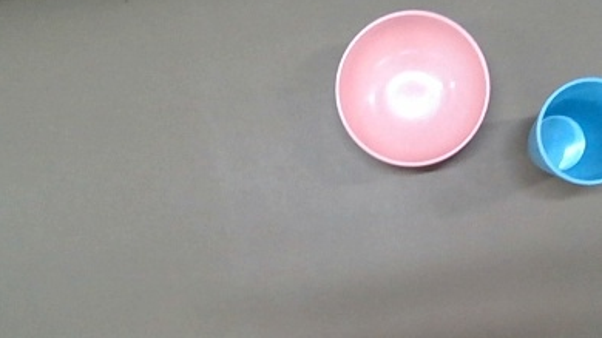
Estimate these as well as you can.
(1) Estimate the pink bowl at pixel (414, 81)'s real width, not how big it looks in the image. (Unit: millimetres) Leave out the unit.
Solution: 138
(2) From the camera, how far is the blue cup at pixel (588, 131)? (Unit: millimetres) Leave out the unit.
Solution: 559
